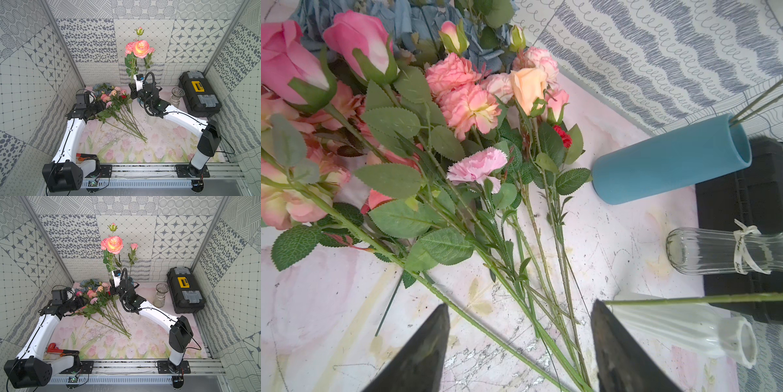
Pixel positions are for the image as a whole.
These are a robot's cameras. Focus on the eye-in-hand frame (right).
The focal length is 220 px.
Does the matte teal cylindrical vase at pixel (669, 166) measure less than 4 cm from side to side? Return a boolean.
false
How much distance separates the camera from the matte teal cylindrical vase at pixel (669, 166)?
325 mm
